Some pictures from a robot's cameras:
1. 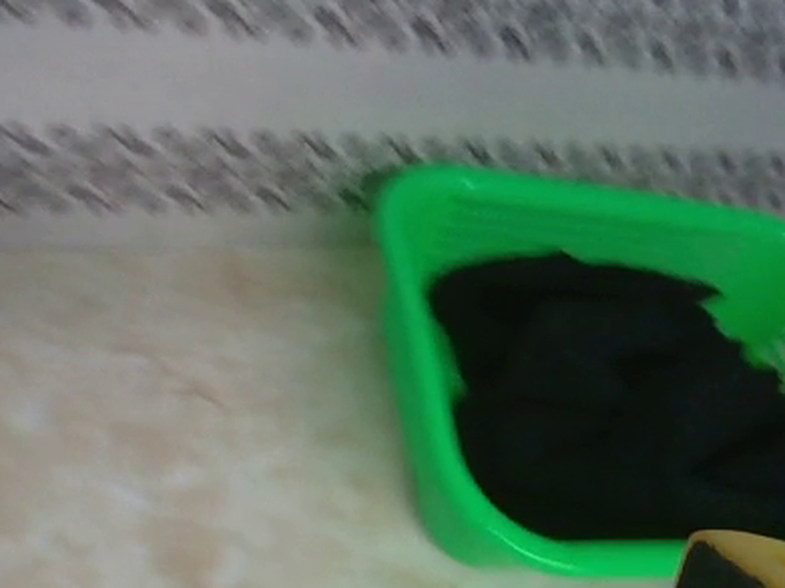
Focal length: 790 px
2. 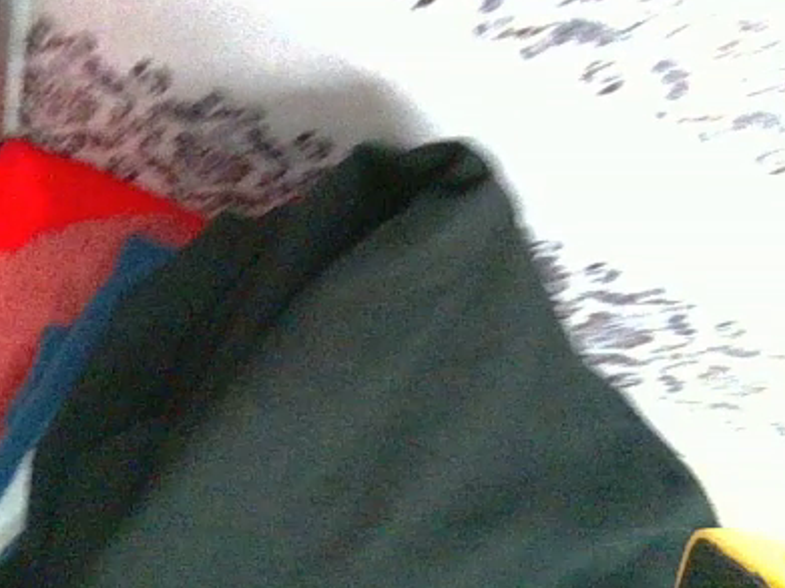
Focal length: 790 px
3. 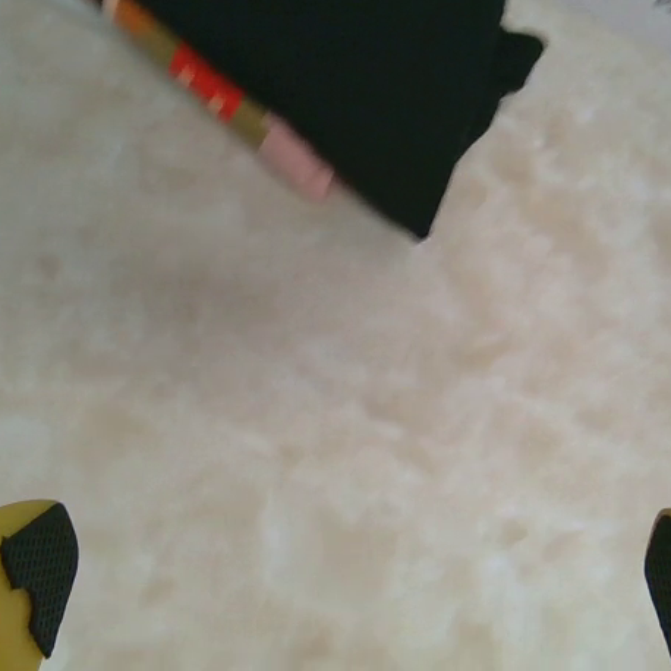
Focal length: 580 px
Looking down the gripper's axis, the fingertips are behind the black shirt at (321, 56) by 26 cm.
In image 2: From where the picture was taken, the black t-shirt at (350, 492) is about 20 cm away.
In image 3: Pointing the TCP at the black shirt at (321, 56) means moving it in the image up.
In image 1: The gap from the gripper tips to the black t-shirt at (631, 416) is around 40 cm.
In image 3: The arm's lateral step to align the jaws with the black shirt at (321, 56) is 2 cm left.
